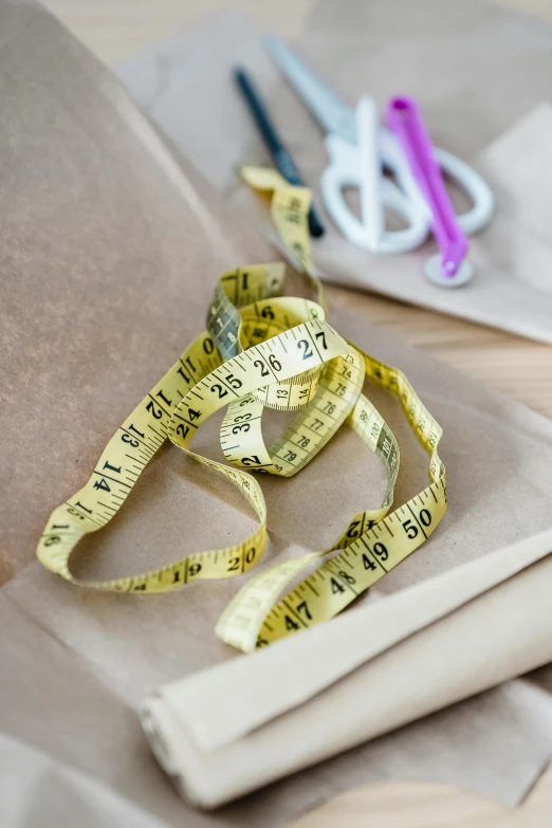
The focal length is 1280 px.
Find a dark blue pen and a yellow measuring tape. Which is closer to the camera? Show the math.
Dark blue pen: pixel (274, 141), depth ~ 85.6 cm
Yellow measuring tape: pixel (253, 383), depth ~ 68.7 cm
Comparison: 68.7 < 85.6
Answer: yellow measuring tape
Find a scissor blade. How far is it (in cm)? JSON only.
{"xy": [313, 91], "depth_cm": 88.4}
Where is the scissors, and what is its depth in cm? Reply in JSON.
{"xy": [370, 164], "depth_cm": 82.0}
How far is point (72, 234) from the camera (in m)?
0.724
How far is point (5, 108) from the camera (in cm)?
72.6
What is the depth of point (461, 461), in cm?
68.1
